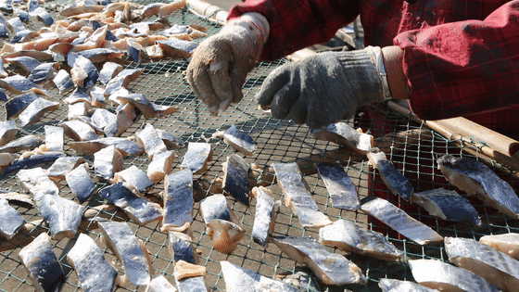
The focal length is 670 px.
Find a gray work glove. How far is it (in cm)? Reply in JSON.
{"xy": [325, 86], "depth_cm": 83.0}
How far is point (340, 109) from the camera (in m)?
0.83
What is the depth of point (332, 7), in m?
1.14
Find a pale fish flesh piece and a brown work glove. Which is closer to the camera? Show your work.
Pale fish flesh piece: pixel (321, 260), depth ≈ 76.9 cm
Brown work glove: pixel (227, 60), depth ≈ 95.7 cm
Depths: 76.9 < 95.7
Closer to the camera: pale fish flesh piece
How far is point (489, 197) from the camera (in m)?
0.86
